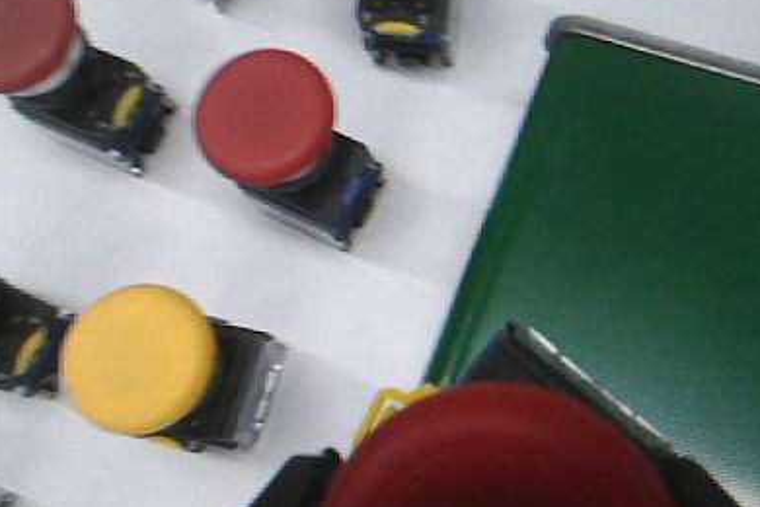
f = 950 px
Prompt: If a person looks straight into the lens, is the red button near 264,110 on their right side relative to the yellow button near 139,359?
Response: No.

Prompt: Hooking the yellow button near 139,359 and towing it leftward across the picture would take it which way, toward the centre or away from the centre?
Response: Away from the centre.

